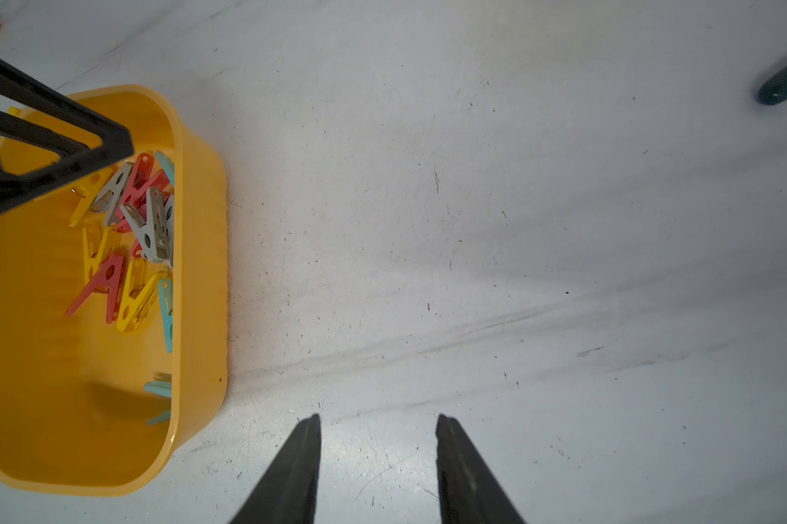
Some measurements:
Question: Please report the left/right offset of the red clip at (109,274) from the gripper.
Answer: left: 23.5 centimetres

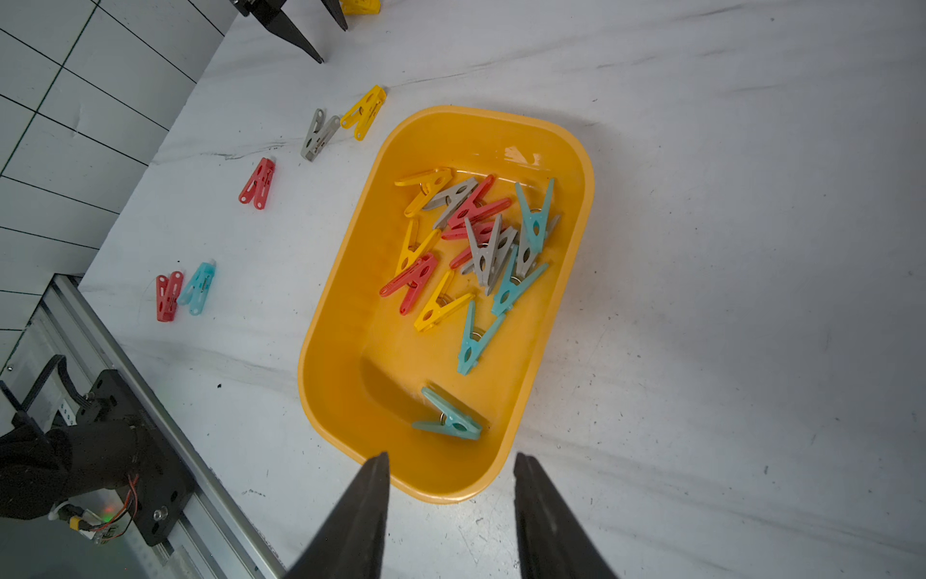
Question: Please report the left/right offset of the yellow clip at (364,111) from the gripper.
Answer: left: 9.8 centimetres

